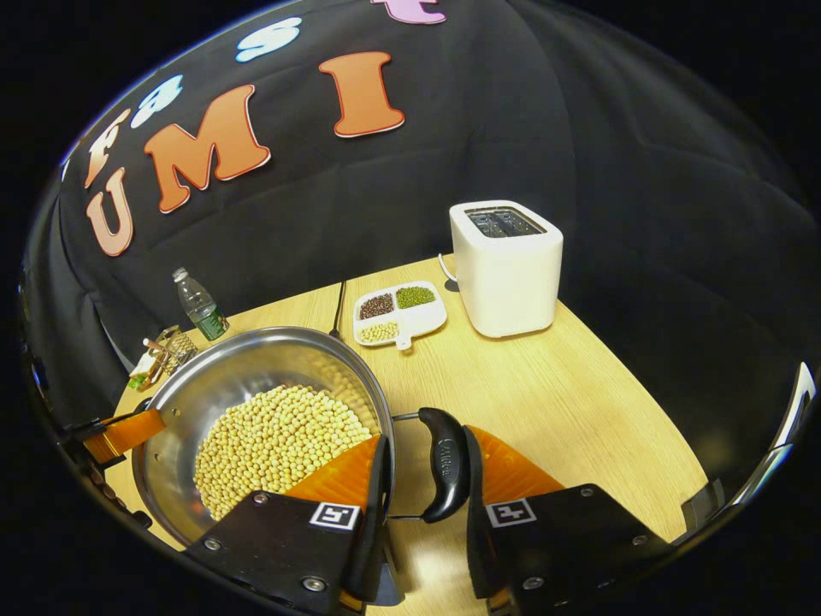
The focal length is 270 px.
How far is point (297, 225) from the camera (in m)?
0.57
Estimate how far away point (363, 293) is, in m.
0.55
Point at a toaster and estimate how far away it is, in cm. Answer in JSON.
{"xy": [506, 264], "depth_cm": 27.6}
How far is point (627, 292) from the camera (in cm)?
64.4
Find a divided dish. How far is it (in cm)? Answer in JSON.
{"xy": [398, 312], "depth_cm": 45.5}
